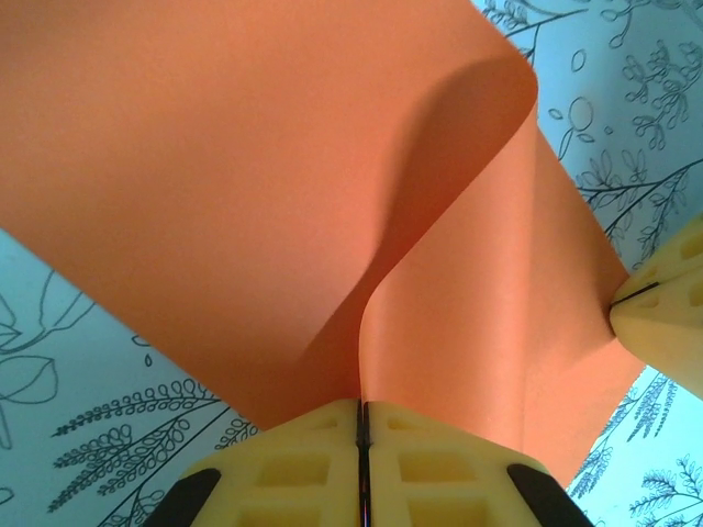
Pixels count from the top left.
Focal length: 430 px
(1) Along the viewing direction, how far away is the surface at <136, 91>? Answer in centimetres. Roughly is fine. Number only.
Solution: 7
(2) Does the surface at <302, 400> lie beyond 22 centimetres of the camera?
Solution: no
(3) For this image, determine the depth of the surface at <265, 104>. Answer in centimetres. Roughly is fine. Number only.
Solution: 8
